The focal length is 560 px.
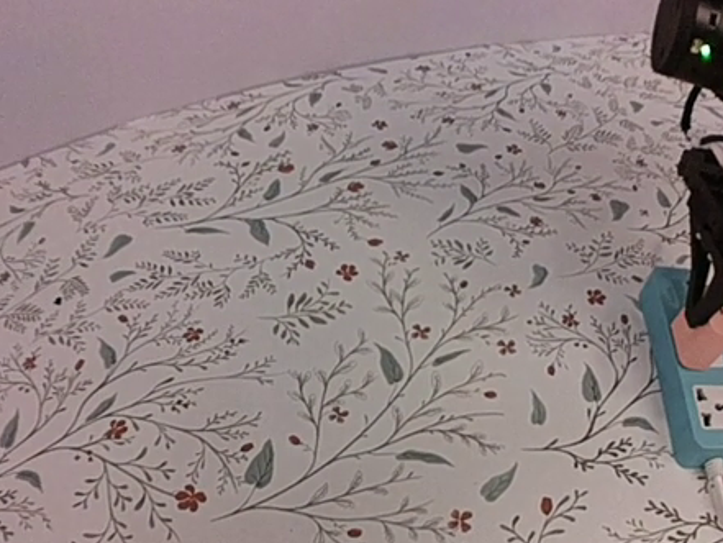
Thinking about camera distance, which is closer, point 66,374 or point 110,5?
point 66,374

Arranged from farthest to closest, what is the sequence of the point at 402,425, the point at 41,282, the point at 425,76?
the point at 425,76, the point at 41,282, the point at 402,425

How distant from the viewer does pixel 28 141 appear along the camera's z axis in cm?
56.2

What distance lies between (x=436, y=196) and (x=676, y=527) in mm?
337

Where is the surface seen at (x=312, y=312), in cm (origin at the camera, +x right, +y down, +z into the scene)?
(-3.6, 3.0, 41.0)

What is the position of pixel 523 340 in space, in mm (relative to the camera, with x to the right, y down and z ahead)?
(117, 49, 389)

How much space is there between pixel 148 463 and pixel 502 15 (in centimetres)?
68.3

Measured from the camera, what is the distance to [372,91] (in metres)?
0.63

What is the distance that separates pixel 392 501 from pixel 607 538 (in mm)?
134

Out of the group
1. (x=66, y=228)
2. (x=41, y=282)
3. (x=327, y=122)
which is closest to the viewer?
(x=41, y=282)

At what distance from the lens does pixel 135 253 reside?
0.46 meters

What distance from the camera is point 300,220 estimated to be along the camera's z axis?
480 mm

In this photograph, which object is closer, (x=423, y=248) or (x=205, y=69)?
(x=423, y=248)

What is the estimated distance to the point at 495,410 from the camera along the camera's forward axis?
351mm

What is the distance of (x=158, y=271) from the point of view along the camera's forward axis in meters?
0.44

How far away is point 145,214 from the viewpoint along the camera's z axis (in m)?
0.49

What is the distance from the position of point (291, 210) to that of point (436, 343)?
184mm

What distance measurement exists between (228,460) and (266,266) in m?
0.17

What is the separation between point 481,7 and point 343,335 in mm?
515

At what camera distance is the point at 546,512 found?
0.30m

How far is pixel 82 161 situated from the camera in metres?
0.56

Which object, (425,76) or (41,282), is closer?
(41,282)

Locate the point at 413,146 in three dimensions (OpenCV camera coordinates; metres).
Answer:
(0.052, -0.125, 0.551)
